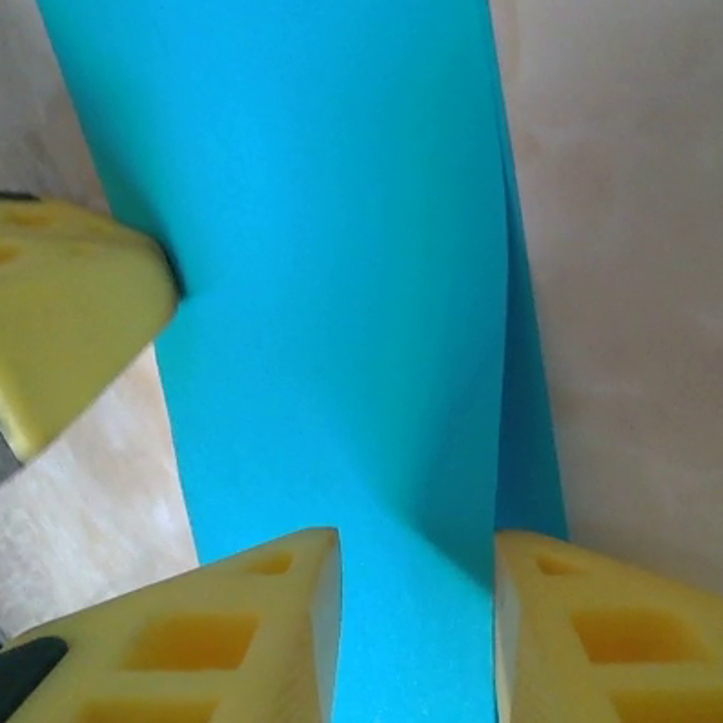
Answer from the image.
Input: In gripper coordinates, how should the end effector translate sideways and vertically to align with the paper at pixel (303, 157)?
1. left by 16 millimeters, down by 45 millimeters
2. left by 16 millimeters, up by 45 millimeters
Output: 2
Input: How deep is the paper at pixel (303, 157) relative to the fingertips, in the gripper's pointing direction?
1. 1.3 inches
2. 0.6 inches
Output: 1
